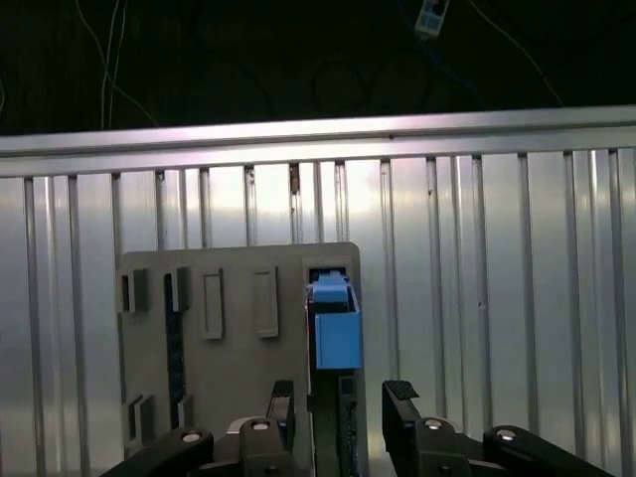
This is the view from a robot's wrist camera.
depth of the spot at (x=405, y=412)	12.6 centimeters
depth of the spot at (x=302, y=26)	116.8 centimeters
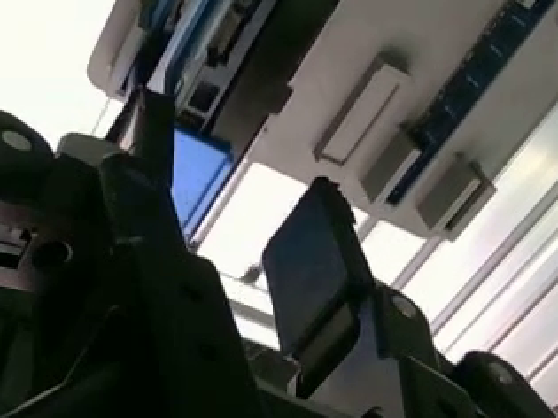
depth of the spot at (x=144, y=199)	11.1 centimeters
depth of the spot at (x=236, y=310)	41.3 centimeters
